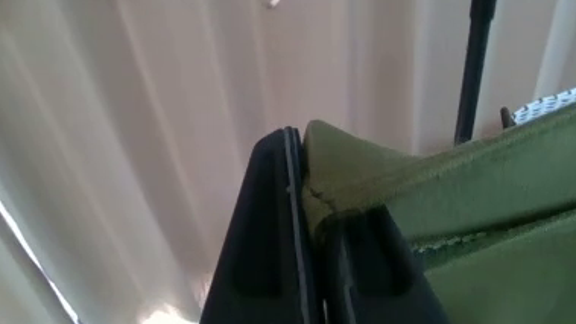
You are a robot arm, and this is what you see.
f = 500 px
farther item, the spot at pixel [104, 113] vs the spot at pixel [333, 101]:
the spot at pixel [333, 101]
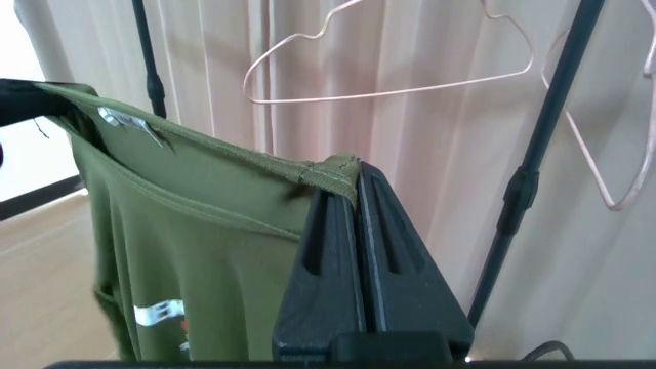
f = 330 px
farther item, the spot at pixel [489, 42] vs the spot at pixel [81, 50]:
the spot at pixel [81, 50]
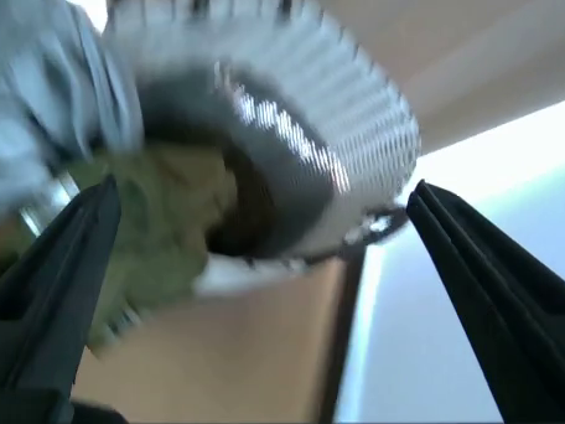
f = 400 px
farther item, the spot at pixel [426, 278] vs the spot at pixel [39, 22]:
the spot at pixel [426, 278]
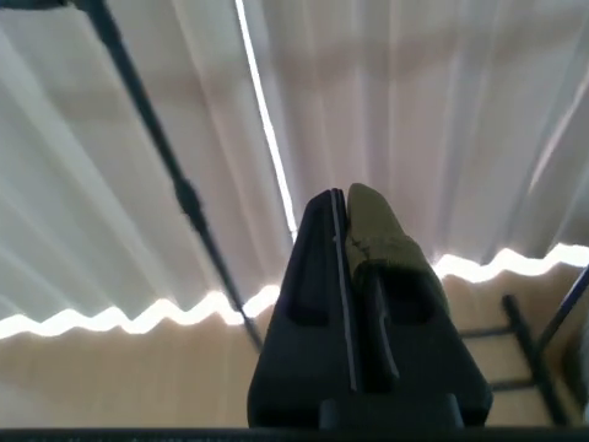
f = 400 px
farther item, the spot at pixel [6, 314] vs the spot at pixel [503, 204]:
the spot at pixel [6, 314]
